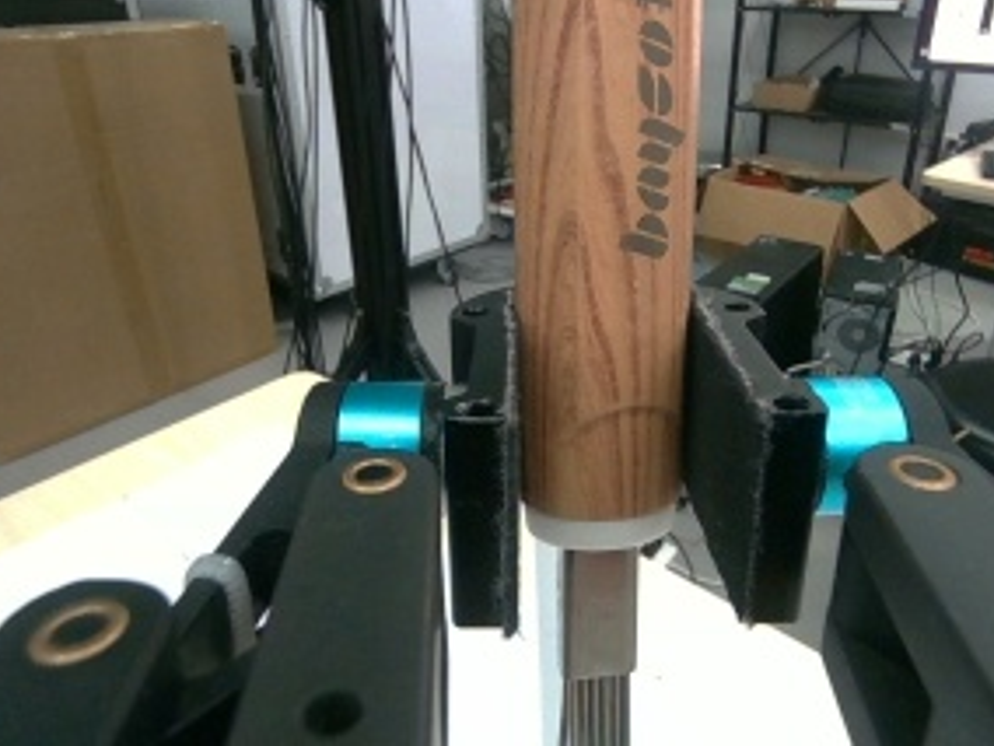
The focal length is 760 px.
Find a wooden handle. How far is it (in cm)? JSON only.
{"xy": [607, 40], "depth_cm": 8.7}
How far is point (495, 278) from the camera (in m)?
2.688
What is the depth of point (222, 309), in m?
2.016
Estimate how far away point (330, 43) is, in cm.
128.1
